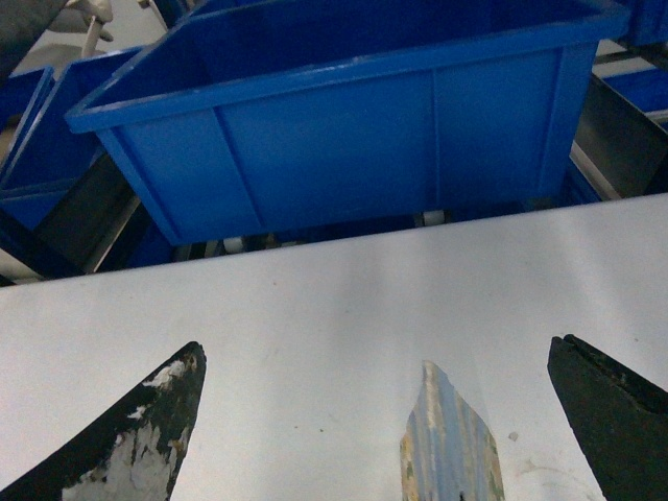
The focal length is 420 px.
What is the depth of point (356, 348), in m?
0.317
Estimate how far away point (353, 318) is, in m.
0.331
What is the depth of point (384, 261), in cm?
35.6
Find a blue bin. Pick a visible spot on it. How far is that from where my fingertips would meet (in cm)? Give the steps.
Where the fingertips would meet: at (383, 355), depth: about 10.0 cm
Blue bin: at (290, 114), depth: about 36.6 cm
Ahead = object depth - fingertip depth = 36.6 - 10.0 = 26.6 cm
Right of the fingertips: about -5.8 cm
Down from the fingertips: about -15.1 cm
Total distance = sqrt(ahead^2 + right^2 + down^2) = sqrt(26.6^2 + (-5.8)^2 + (-15.1)^2) = 31.1 cm
